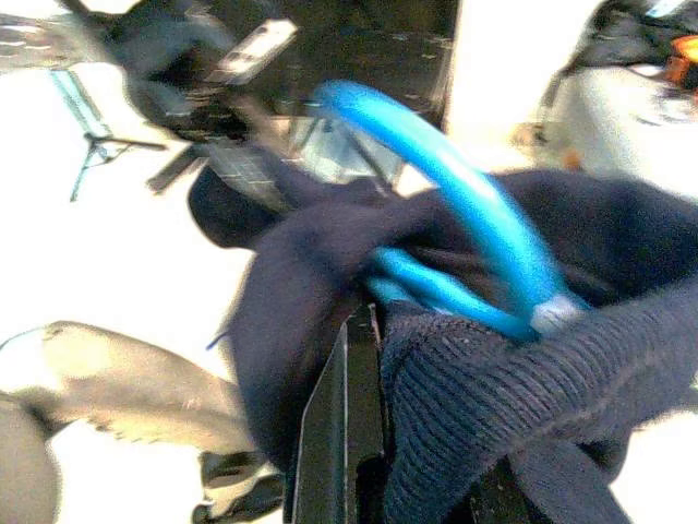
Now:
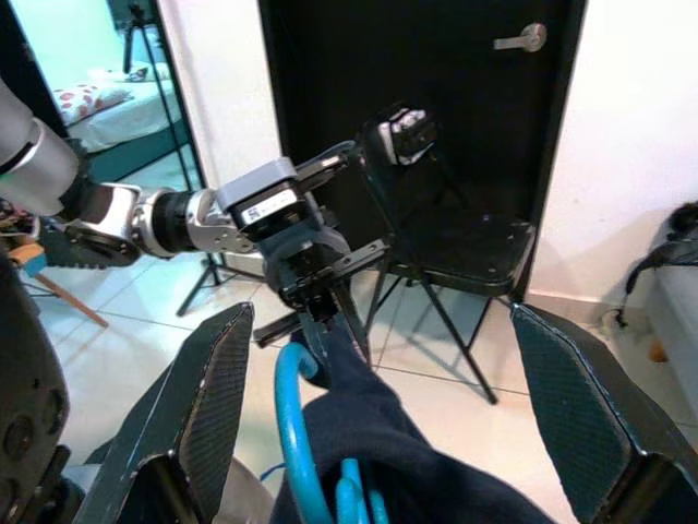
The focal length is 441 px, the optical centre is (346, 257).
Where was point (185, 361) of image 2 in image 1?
on the gripper
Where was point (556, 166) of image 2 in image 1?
out of view
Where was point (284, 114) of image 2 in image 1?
out of view
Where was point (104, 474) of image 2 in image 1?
on the gripper
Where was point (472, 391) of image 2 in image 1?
hidden
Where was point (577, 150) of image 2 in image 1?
out of view
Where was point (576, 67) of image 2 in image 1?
out of view
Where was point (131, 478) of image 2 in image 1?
on the gripper
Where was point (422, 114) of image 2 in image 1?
out of view
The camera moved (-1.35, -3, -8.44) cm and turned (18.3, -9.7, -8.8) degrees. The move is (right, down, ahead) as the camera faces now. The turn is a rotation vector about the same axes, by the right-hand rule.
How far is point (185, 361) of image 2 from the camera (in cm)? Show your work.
Same point in image 1: it moves with the camera, so can't triangulate
Depth by eye ≈ 8.1 cm
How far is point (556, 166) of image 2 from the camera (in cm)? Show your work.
Same point in image 1: out of view, so can't triangulate
Depth by eye ≈ 114.8 cm
